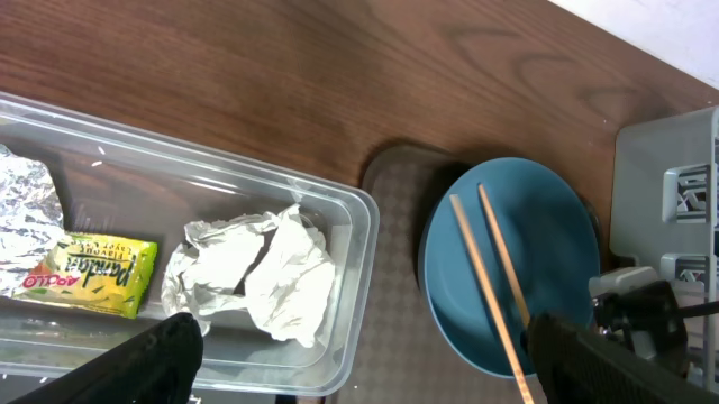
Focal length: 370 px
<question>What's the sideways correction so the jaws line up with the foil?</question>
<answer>22.8 centimetres left</answer>
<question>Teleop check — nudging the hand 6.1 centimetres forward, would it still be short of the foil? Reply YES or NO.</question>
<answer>YES</answer>
